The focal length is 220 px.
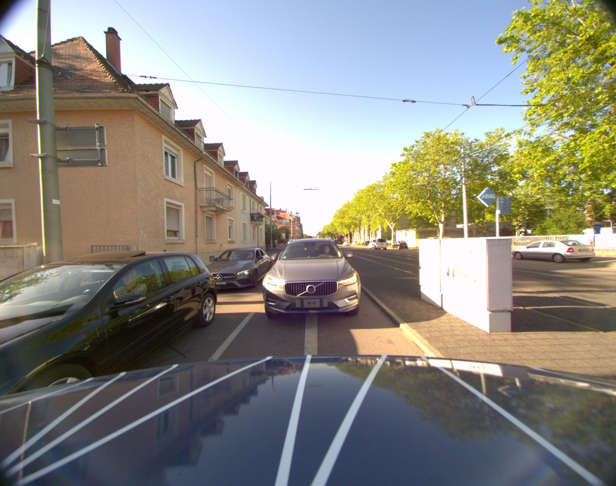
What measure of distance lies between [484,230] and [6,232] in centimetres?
5615

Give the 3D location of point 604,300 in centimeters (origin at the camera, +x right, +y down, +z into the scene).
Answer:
(699, 136, 516)

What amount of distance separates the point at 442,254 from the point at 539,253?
54.9 feet

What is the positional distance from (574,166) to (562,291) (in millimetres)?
12214

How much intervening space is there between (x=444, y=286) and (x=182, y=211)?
13110 mm

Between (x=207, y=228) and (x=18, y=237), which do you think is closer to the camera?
(x=18, y=237)

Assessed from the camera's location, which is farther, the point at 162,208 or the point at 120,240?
the point at 162,208

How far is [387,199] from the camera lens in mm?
43647

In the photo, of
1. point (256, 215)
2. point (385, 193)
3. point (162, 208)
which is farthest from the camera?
point (385, 193)

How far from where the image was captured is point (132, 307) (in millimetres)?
2914

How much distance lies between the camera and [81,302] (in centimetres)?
329

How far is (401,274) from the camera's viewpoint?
9.88 metres

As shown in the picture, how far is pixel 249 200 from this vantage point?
87.3ft

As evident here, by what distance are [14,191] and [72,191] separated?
2.47 m

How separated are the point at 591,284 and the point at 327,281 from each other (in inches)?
352

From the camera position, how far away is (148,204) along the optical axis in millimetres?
10077

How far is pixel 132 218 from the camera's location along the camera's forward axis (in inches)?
365

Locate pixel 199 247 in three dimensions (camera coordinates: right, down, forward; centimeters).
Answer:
(-700, 27, 1449)

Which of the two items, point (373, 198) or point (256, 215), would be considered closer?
point (256, 215)

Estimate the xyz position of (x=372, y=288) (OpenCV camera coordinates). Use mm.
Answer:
(2114, 1502, 7248)

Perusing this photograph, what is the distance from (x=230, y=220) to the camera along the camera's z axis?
20000 millimetres

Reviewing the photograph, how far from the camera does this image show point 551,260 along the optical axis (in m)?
14.1

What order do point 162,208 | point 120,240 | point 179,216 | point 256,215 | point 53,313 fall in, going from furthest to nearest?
point 256,215
point 179,216
point 162,208
point 120,240
point 53,313
